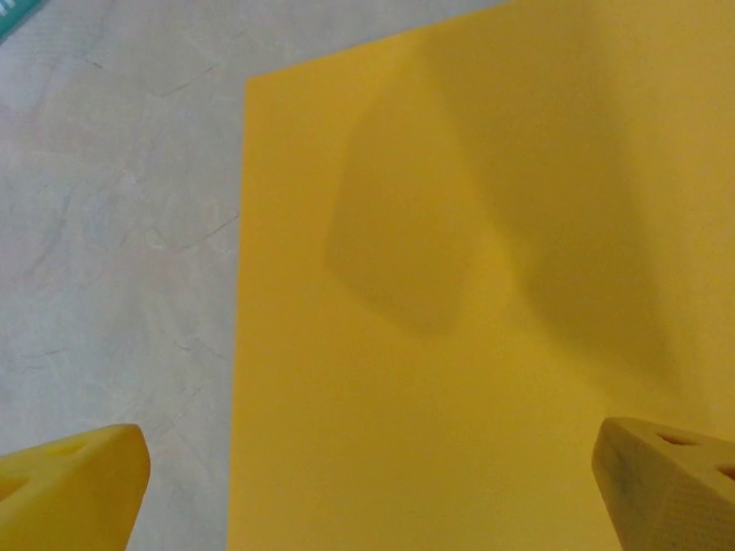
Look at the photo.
Checking the point at x=142, y=94 against the yellow sheet at pixel x=461, y=286, the farther from the camera turns out to be the point at x=142, y=94.
Between the point at x=394, y=145 and the point at x=729, y=307, the lens is nearest to the point at x=729, y=307.
Straight-line distance, the yellow sheet at pixel x=461, y=286 to the point at x=729, y=307: 5.7 cm.
Taking depth into account, the point at x=47, y=136 and the point at x=728, y=192 are 29.9 cm apart.
The distance from the camera to the point at x=56, y=230 is 23.5 cm.
The point at x=142, y=94 and the point at x=56, y=230 sit about 9.2 cm from each other.
Out of the point at x=531, y=262 and the point at x=47, y=136, closest to the camera is the point at x=531, y=262.
The point at x=728, y=192 has a depth from the camera of 9.1 cm.
